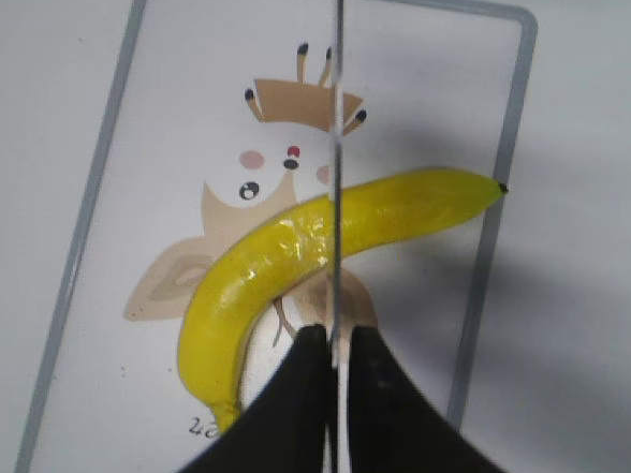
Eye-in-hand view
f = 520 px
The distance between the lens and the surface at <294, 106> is 11 inches.
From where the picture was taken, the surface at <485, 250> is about 11 inches away.
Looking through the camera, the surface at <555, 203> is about 11 inches away.
